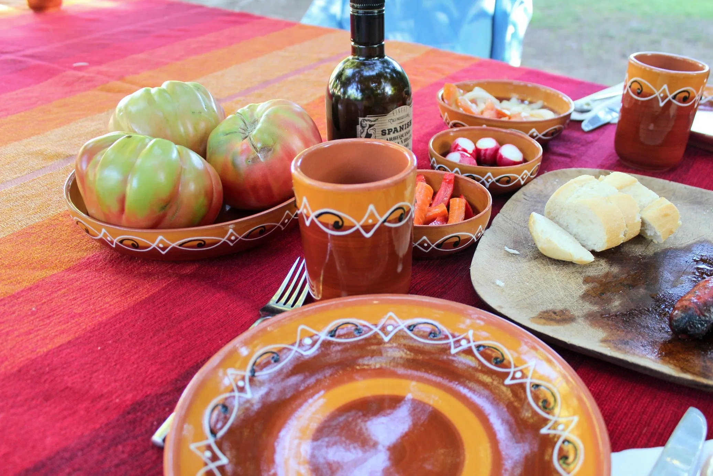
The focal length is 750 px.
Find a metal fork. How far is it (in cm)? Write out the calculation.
Location: (265, 313)
Edge pixels: (154, 443), (306, 270)
Size in the image = √((306 − 154)² + (443 − 270)²) = 230 px
Actual size ≈ 17.1 cm
Depth = focal length × actual size ÷ size in the image = 750 × 17.1 ÷ 230 = 55.8 cm
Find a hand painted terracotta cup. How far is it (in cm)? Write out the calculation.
Location: (356, 216)
Edge pixels: (353, 139), (360, 293)
Size in the image = √((360 − 353)² + (293 − 139)²) = 154 px
Actual size ≈ 10.7 cm
Depth = focal length × actual size ÷ size in the image = 750 × 10.7 ÷ 154 = 52.1 cm
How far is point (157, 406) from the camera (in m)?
0.485
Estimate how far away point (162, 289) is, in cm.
57.8
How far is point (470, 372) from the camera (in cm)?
47.3
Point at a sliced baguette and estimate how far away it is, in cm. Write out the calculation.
Location: (591, 222)
Edge pixels: (545, 211), (623, 233)
Size in the image = √((623 − 545)² + (233 − 211)²) = 81 px
Actual size ≈ 6.5 cm
Depth = focal length × actual size ÷ size in the image = 750 × 6.5 ÷ 81 = 60.2 cm
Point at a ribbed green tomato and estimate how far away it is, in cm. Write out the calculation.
Location: (146, 182)
Edge pixels: (75, 166), (222, 199)
Size in the image = √((222 − 75)² + (199 − 166)²) = 151 px
Actual size ≈ 11.4 cm
Depth = focal length × actual size ÷ size in the image = 750 × 11.4 ÷ 151 = 56.6 cm
